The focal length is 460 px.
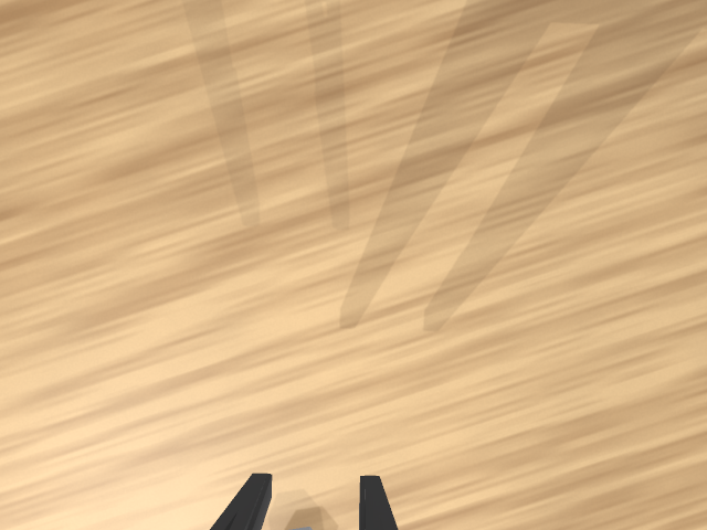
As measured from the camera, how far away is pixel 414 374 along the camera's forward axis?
0.159 metres

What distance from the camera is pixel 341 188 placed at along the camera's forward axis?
0.156 metres

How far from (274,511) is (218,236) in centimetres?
9.8

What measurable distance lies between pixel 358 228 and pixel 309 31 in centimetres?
6.8

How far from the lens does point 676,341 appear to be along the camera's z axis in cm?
15.6

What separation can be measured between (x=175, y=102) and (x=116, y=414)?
0.358ft

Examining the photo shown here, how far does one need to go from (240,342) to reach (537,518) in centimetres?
12.2

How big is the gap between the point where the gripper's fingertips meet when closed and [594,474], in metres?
0.104

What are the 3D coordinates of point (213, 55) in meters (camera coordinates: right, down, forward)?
(-0.047, -0.070, 0.155)

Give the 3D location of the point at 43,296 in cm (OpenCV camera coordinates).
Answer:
(-10.6, 1.1, 16.0)

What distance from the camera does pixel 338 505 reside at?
0.162 m

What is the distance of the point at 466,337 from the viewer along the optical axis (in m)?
0.158

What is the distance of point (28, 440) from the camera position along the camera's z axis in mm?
163

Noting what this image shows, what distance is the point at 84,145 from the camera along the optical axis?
0.157 meters

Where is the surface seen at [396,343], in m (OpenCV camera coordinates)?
(0.015, 0.027, 0.158)

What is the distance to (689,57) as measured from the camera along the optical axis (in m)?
0.151

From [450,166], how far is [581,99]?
50 millimetres

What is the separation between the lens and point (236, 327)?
0.159 metres

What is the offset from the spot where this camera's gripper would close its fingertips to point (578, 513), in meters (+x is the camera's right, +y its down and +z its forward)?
(0.090, 0.031, 0.040)

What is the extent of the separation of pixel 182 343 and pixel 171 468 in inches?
1.74
